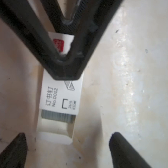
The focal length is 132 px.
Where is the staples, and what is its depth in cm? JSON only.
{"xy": [57, 115], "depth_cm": 10.5}
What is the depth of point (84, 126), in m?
0.115
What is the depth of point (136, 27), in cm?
11.0
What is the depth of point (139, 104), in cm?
11.3
